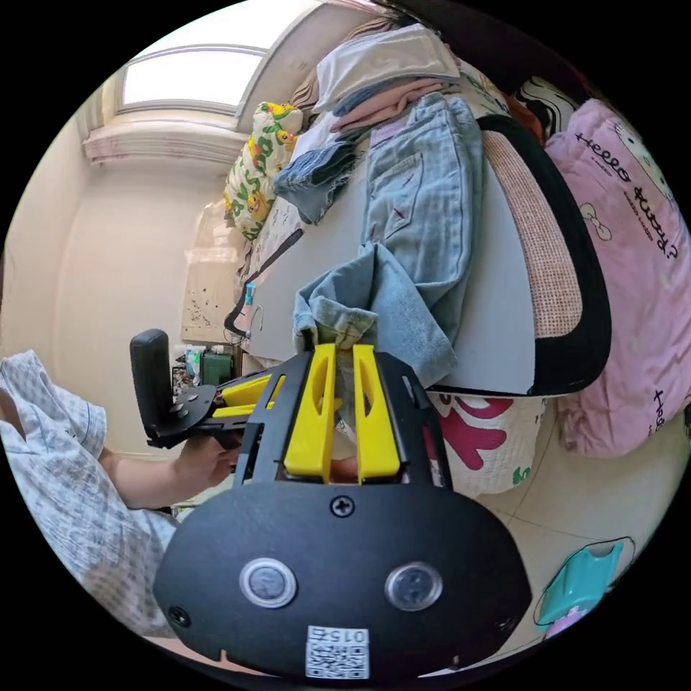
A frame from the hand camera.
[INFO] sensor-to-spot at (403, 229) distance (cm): 21
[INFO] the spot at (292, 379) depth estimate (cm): 9
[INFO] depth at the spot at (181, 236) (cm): 149
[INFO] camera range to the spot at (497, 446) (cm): 17
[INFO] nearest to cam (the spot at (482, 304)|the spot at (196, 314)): spot at (482, 304)
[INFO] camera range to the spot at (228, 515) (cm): 4
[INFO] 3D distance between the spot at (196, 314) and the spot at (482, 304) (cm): 212
